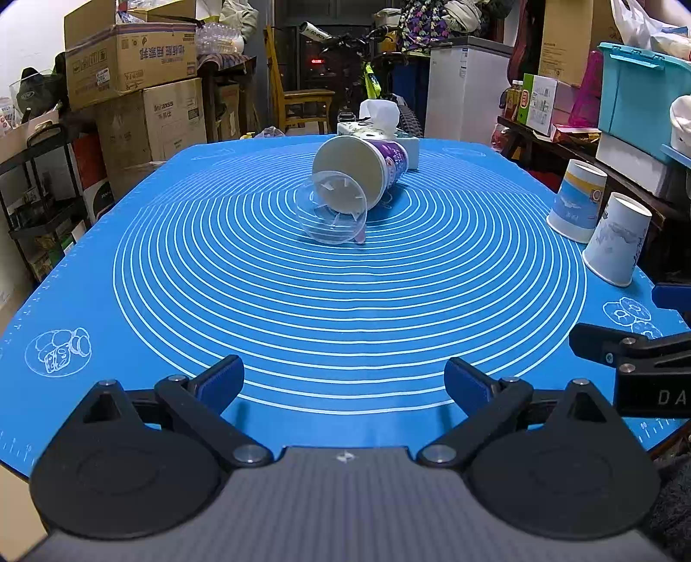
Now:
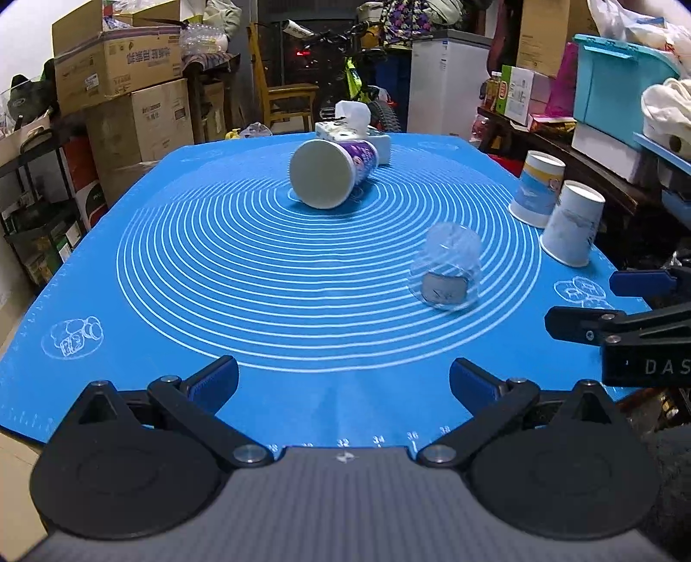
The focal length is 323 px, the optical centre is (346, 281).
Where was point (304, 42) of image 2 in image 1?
[322, 45]
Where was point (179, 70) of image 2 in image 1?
[194, 69]
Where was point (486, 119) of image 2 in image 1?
[506, 129]
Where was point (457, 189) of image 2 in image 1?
[491, 198]
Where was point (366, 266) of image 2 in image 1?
[401, 282]
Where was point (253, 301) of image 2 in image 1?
[270, 320]
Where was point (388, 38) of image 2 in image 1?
[405, 44]
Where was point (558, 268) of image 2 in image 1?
[604, 287]
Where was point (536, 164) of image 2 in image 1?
[579, 173]
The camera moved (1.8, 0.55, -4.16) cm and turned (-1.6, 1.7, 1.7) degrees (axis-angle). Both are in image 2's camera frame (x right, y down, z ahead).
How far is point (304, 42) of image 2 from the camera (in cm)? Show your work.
Same point in image 1: (322, 45)
Lens distortion: too large to triangulate
Depth ≈ 113.5 cm
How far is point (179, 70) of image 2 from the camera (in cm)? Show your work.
Same point in image 1: (194, 69)
Lens distortion: too large to triangulate
Depth ≈ 93.9 cm
